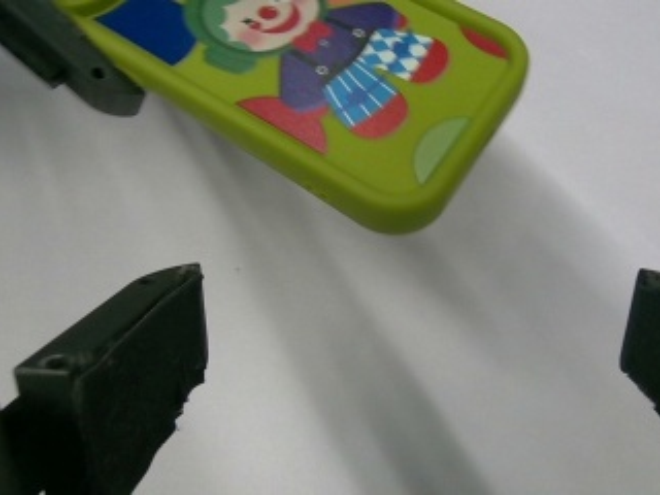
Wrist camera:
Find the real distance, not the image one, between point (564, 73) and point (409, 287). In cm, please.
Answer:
~14.9 centimeters
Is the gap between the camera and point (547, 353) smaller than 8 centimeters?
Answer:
No
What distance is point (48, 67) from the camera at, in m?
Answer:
~0.131 meters
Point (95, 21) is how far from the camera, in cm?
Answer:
~13.6 centimeters
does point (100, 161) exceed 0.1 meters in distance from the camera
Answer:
Yes
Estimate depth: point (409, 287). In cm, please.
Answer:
~18.6 centimeters
